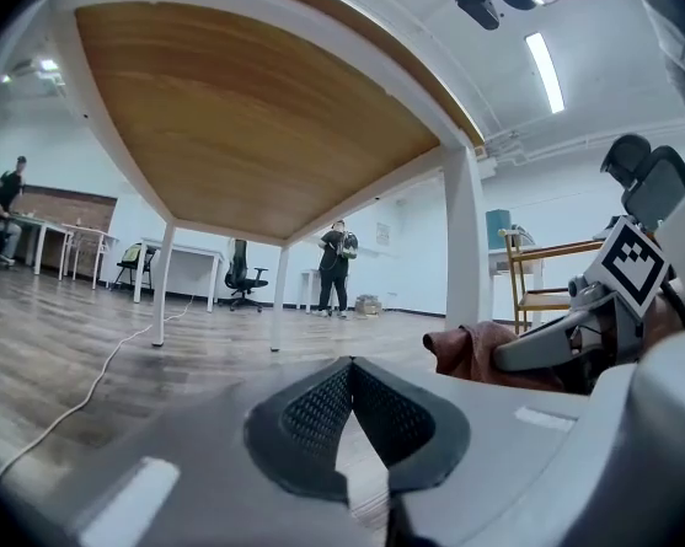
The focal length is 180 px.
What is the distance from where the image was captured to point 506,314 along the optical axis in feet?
8.211

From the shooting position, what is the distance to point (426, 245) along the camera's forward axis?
4056 mm

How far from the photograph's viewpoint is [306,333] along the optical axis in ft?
5.315

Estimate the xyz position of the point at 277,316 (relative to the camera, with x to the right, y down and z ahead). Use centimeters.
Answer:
(-41.1, 27.2, 112.6)

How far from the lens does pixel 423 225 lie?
13.668 ft

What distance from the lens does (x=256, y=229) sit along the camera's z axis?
3.172 ft

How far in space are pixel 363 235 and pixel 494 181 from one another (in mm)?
3017

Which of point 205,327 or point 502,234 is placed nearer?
point 502,234

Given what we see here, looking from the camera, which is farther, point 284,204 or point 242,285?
point 242,285

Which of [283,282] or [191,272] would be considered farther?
[191,272]

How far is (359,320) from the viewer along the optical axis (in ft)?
9.005

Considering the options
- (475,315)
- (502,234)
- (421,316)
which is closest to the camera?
(475,315)

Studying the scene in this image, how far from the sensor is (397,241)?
473.6 centimetres

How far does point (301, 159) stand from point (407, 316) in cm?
362.5

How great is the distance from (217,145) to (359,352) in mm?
1301

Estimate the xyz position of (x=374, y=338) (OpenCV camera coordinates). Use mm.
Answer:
(292, 605, 1648)

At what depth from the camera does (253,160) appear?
1.302ft

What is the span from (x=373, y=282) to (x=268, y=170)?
3996 millimetres

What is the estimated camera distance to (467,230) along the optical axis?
0.231 meters

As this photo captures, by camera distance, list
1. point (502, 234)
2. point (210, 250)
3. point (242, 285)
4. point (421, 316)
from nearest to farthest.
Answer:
point (502, 234) → point (210, 250) → point (242, 285) → point (421, 316)

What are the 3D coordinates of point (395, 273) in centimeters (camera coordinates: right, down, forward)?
(136.8, 0.2, 468.0)

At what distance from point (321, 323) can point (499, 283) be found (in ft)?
10.091

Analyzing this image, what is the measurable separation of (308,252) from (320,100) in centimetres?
334.6
